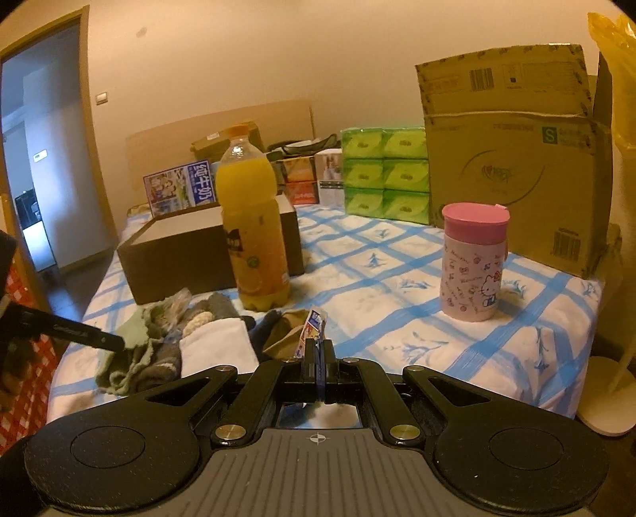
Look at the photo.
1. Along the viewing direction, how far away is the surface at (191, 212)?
Approximately 690 millimetres.
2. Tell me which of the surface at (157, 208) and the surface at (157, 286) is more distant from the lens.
The surface at (157, 208), it's more distant.
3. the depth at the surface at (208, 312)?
I'd say 308 millimetres.
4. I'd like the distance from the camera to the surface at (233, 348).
256 millimetres.
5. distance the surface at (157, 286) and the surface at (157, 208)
My estimate is 696 millimetres.
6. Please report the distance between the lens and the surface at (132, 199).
Somewhere near 1645 millimetres.
